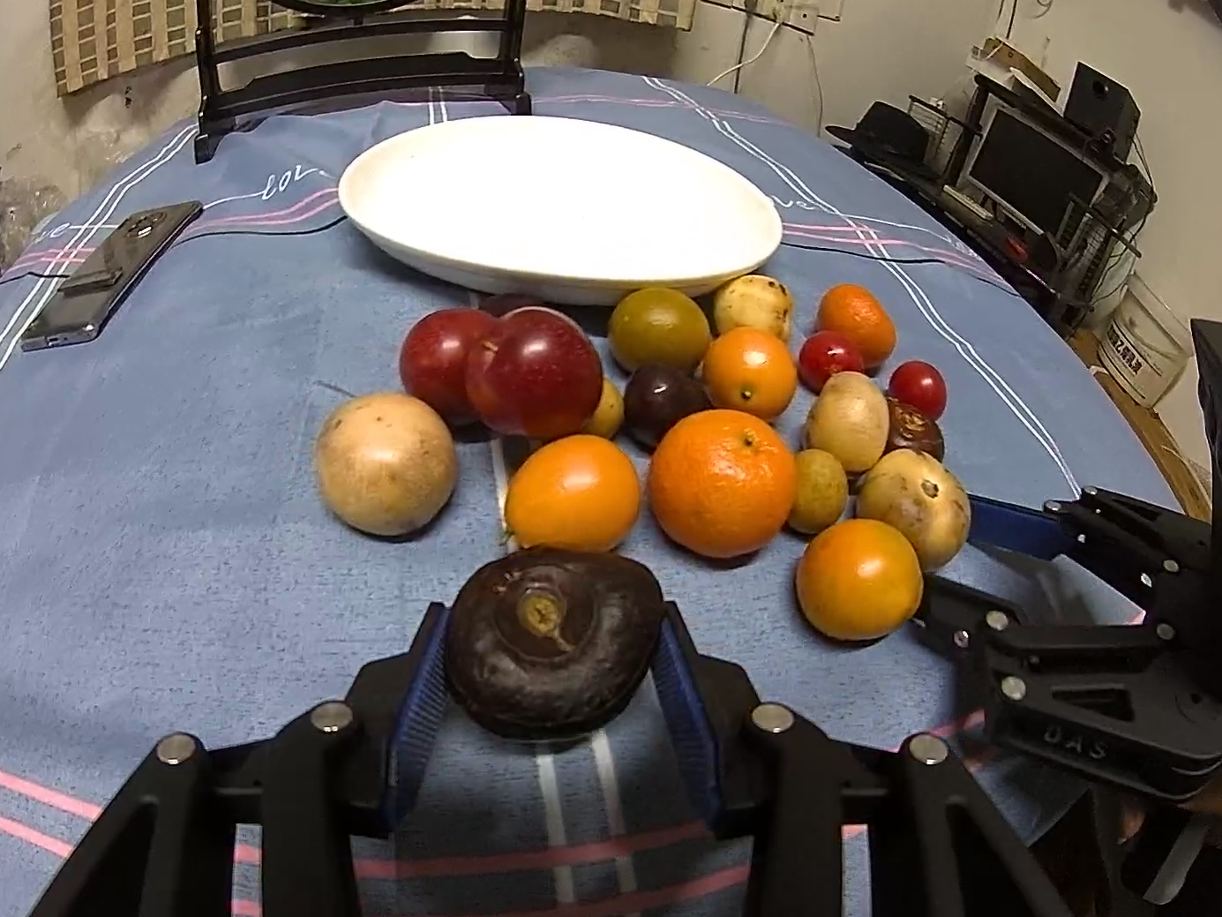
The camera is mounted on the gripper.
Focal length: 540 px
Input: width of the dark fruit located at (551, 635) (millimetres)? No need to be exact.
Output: 41mm
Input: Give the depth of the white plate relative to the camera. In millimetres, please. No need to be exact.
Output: 304mm
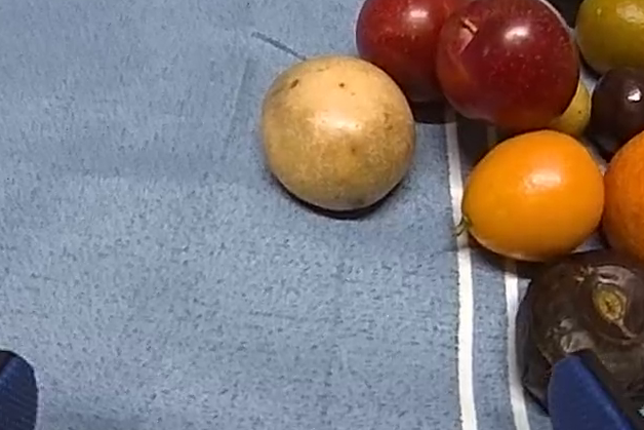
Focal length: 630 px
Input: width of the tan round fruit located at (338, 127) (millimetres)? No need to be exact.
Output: 41mm
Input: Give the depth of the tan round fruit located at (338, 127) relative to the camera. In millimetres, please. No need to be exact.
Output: 161mm
